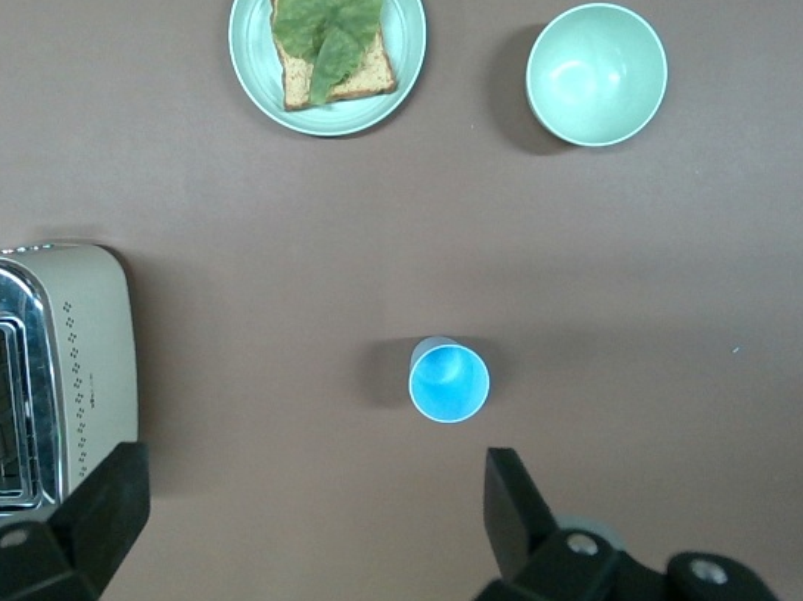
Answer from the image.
If the blue cup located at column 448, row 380 and the toaster got mixed up and traded places, where would the blue cup sit relative to the toaster afterward, right or left? -> Left.
If tape were laid horizontally from the left edge of the picture, which would it reach only using more tape, the toaster or the blue cup? -> The blue cup.
